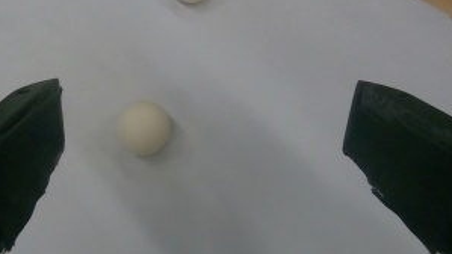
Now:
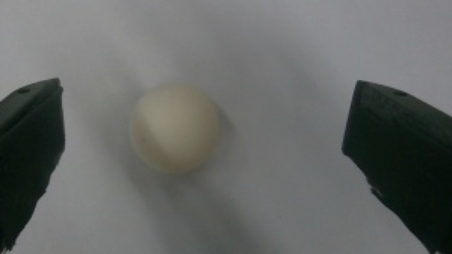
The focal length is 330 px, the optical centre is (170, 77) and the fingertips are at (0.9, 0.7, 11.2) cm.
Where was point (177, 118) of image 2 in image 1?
[148, 121]
